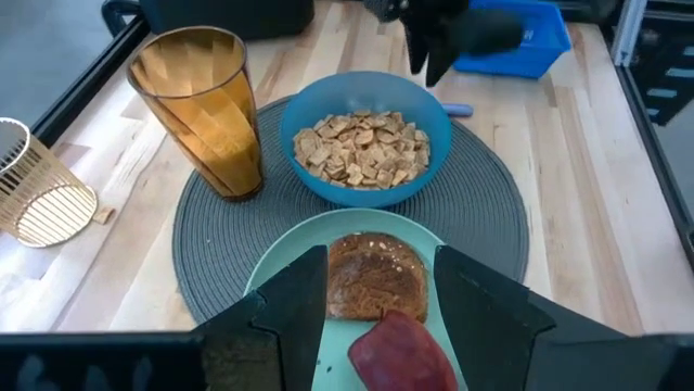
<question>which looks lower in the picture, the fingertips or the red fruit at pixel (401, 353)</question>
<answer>the red fruit at pixel (401, 353)</answer>
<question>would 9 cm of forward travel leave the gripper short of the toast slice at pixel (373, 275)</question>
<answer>yes</answer>
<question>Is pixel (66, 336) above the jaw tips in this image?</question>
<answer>no</answer>
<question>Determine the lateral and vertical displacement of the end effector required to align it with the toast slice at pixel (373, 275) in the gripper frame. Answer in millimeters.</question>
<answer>right by 10 mm, then down by 116 mm</answer>
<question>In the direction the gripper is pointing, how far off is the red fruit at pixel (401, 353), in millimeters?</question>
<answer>about 95 mm</answer>
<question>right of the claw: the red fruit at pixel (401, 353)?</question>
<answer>yes</answer>
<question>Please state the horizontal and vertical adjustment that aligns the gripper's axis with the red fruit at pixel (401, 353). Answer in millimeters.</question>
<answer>right by 25 mm, then down by 127 mm</answer>
